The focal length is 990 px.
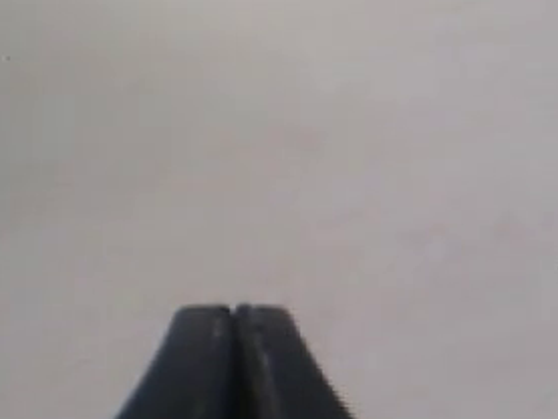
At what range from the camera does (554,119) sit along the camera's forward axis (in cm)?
50.0

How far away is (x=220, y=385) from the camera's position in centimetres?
9.7

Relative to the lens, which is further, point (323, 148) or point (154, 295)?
point (323, 148)

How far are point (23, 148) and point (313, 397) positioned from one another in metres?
0.40

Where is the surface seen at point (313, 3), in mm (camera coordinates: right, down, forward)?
(20, -116, 553)

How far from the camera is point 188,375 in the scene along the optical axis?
98 millimetres

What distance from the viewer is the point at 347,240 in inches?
17.50

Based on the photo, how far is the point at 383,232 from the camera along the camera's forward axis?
44.9 cm

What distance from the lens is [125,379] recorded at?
395 mm

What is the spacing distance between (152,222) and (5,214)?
0.07 m

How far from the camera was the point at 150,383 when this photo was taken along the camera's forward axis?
3.80 inches

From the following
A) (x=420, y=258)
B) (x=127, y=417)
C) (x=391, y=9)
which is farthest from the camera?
(x=391, y=9)

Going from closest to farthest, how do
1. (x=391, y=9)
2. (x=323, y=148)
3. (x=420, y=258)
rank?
(x=420, y=258)
(x=323, y=148)
(x=391, y=9)

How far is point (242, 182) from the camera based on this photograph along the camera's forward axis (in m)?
0.46

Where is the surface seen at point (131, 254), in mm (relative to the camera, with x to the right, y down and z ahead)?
(-64, 20, 434)

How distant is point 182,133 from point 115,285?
93 mm

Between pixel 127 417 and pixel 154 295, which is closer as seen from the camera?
pixel 127 417

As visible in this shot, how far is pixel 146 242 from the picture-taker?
1.437 feet

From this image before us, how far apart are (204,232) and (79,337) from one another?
74 mm

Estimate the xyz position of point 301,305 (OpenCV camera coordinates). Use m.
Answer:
(0.009, 0.040, 0.421)

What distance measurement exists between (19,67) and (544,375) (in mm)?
295

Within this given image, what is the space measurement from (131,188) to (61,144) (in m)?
0.04

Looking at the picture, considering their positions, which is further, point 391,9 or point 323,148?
point 391,9
